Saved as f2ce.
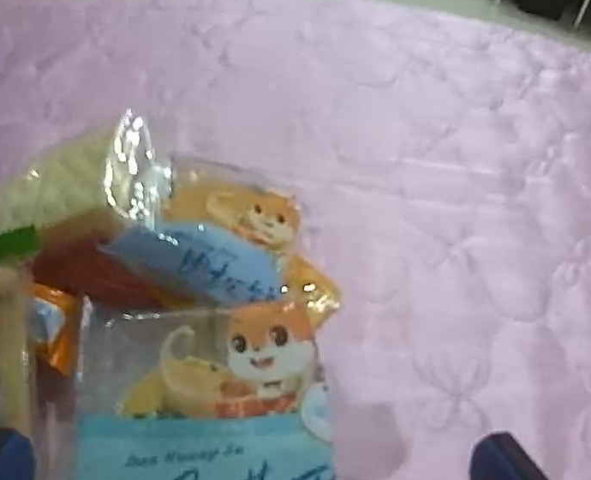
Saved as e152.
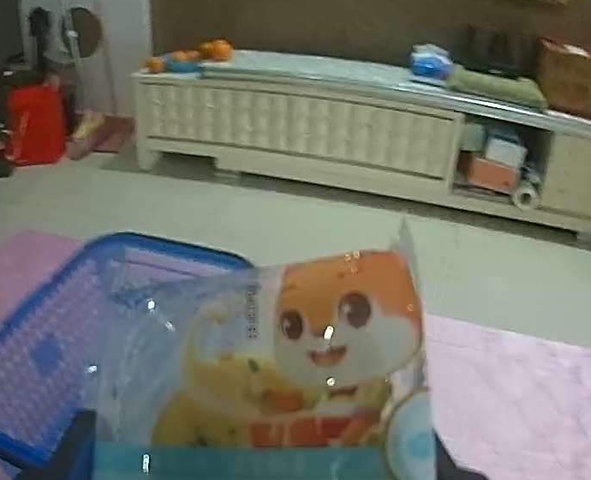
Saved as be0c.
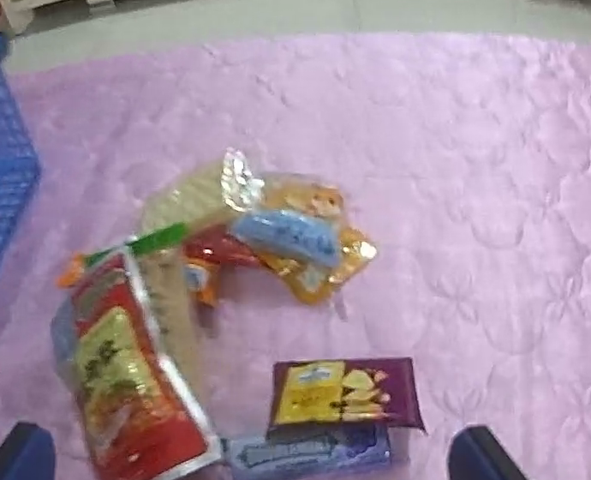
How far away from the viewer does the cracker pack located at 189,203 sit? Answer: 0.313 metres from the camera.
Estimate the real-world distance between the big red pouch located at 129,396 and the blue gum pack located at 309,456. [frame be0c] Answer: Roughly 0.092 metres.
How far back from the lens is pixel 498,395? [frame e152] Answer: About 0.501 metres.
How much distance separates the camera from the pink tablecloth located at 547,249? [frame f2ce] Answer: Estimated at 0.241 metres.
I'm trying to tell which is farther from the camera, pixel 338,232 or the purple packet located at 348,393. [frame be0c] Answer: My answer is pixel 338,232.
